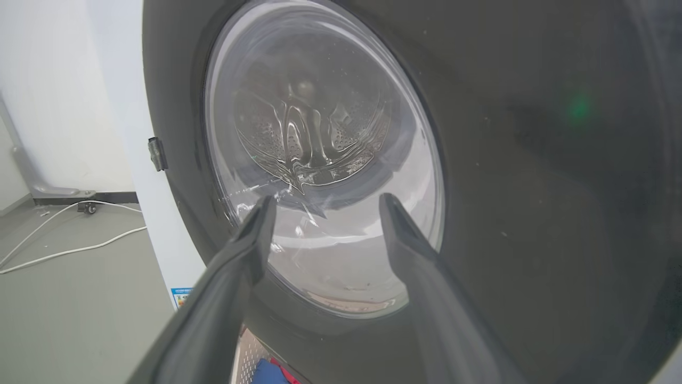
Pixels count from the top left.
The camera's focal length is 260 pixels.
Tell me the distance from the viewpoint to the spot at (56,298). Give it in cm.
approximately 64.2 centimeters
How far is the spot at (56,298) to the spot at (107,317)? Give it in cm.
approximately 17.7 centimeters
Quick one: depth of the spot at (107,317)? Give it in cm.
approximately 61.3 centimeters
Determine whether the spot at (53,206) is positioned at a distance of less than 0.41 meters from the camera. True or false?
false
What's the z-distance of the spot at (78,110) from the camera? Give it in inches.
approximately 32.9 inches
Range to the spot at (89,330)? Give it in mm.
approximately 577 millimeters
